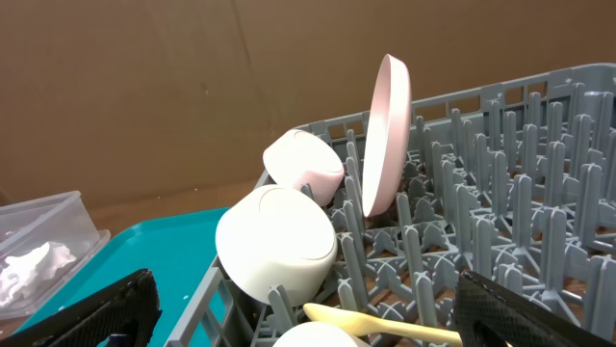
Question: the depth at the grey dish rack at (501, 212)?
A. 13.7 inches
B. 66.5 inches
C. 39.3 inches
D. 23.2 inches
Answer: A

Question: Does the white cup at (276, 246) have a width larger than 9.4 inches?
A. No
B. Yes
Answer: A

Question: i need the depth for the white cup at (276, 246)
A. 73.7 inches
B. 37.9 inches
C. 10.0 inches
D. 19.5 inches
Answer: C

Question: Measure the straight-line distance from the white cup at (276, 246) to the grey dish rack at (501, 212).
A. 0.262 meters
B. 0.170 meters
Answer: A

